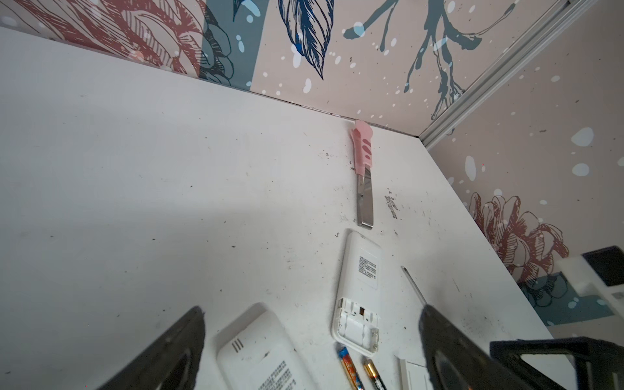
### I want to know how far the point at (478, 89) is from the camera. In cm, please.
About 58.5 centimeters

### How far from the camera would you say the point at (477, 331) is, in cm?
About 33.2 centimeters

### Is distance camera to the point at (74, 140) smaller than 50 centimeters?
Yes

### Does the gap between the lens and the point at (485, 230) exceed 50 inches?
No

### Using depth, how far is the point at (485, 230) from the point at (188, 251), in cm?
About 68.8 centimeters

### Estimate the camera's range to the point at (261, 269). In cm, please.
About 22.9 centimeters

